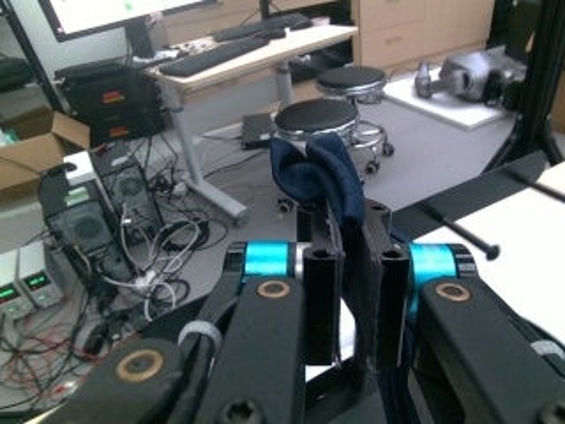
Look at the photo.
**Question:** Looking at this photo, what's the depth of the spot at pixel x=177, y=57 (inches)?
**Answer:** Around 56.5 in.

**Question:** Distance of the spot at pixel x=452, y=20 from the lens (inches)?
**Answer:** I'd estimate 116.8 in.

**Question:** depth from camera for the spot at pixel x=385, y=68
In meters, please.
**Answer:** Roughly 2.876 m.

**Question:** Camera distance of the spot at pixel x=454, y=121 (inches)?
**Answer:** I'd say 84.1 in.

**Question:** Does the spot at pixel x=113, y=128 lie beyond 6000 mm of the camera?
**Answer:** Nope

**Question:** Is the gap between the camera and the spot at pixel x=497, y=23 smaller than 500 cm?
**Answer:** Yep

